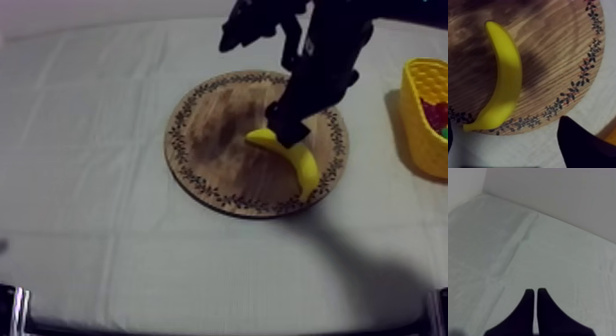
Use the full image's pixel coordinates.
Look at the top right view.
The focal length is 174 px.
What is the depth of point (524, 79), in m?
0.24
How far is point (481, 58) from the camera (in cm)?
22.6
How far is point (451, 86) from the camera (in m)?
0.23
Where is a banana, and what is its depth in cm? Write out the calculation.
Pixel: (506, 80)
Opposite edges: (487, 129), (508, 33)
Apparent span = sqrt((508 - 487)^2 + (129 - 33)^2) = 98 px
Actual span: about 12.4 cm
Depth = focal length * actual span / apparent span = 174 * 12.4 / 98 = 22.0 cm
